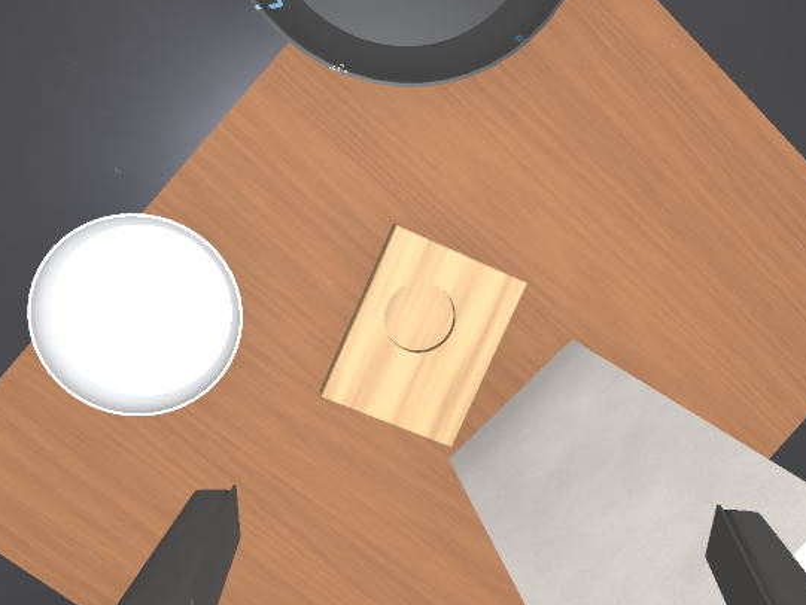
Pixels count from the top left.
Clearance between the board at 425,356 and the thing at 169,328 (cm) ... 4.1
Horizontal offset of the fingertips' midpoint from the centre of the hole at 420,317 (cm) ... 2.1
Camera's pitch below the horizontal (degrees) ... 77
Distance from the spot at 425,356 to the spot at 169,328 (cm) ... 11.0
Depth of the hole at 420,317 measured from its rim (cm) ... 0.5
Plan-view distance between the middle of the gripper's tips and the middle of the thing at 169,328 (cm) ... 9.6
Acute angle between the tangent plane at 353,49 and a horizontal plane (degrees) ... 30
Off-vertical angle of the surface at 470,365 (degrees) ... 90
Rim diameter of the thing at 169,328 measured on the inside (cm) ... 8.1
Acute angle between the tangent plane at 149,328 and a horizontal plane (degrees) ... 0
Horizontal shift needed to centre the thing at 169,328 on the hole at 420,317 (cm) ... 11.7
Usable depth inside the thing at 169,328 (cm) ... 1.2
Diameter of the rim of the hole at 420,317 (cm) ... 3.1
